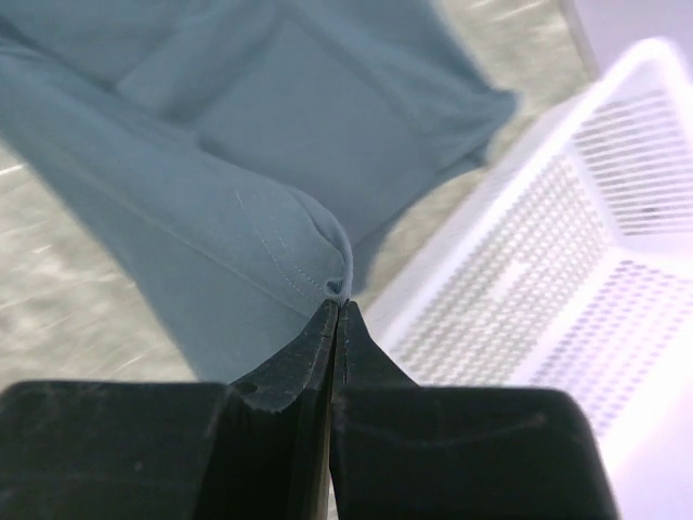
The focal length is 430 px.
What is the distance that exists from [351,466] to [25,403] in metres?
0.026

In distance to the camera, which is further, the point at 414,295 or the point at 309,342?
the point at 414,295

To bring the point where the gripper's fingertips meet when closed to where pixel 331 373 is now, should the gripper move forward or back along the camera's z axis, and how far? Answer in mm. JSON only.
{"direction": "back", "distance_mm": 59}

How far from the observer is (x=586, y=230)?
1.480 ft

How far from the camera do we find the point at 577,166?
42.3 cm

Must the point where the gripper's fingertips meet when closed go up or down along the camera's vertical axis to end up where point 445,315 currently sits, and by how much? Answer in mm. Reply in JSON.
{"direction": "down", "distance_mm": 35}

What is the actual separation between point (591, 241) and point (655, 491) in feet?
0.779

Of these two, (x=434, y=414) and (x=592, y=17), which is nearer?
(x=434, y=414)

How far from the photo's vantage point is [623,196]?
0.416 metres

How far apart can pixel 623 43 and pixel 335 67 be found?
29.8cm

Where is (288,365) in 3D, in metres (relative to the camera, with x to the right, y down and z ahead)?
(-0.014, 0.023, 0.089)

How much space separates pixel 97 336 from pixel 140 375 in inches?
1.58

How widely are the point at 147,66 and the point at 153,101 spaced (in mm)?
21

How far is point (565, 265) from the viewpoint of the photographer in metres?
0.448

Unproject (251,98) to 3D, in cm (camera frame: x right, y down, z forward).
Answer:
(-7.3, -11.3, 30.0)

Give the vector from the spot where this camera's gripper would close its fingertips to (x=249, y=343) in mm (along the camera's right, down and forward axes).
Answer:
(-63, 38, 128)

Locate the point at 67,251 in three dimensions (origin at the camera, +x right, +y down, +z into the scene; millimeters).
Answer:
(-184, -4, 270)

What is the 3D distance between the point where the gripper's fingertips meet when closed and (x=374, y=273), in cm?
21.5

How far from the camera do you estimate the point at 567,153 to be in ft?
1.369

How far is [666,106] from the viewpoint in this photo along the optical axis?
1.098 feet

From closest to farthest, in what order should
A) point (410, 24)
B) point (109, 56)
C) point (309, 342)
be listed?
point (309, 342), point (109, 56), point (410, 24)

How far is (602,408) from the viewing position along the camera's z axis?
15.40 inches

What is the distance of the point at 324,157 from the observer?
32.9 centimetres

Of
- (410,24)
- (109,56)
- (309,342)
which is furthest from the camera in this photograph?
(410,24)

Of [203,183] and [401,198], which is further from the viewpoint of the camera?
[401,198]

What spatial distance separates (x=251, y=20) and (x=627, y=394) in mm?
443

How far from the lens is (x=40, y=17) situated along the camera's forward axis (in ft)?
0.806
